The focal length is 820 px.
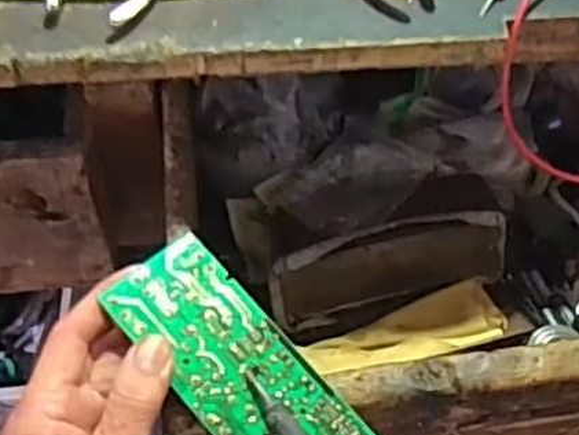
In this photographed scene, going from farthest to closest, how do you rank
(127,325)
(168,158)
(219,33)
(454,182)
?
(454,182) > (168,158) > (219,33) > (127,325)

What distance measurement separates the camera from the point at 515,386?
39.5 cm

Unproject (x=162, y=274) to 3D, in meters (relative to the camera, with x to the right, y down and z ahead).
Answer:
(-0.059, 0.026, 0.390)

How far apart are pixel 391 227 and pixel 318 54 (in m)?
0.130

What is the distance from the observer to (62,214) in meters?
0.498

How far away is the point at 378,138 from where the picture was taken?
0.571 meters

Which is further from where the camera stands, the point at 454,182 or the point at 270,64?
the point at 454,182

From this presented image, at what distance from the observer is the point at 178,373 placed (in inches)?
14.53

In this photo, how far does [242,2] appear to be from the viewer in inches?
16.77

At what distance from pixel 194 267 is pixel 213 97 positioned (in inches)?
7.69

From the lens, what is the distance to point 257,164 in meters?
0.542

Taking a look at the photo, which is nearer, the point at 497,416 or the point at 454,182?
the point at 497,416

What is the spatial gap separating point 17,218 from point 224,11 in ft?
0.601

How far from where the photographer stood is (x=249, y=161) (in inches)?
21.31

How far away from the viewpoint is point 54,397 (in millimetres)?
353

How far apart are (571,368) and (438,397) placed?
67mm

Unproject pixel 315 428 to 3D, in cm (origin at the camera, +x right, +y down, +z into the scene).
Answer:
(1.2, 9.4, 37.0)

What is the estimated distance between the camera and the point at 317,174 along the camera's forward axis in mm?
518

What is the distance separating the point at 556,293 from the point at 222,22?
28.1 centimetres

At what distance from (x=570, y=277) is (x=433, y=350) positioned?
129mm

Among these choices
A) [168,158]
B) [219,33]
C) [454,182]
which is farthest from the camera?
[454,182]

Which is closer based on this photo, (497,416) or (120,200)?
(497,416)

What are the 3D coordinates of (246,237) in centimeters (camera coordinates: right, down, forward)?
(-2.7, 1.2, 53.2)
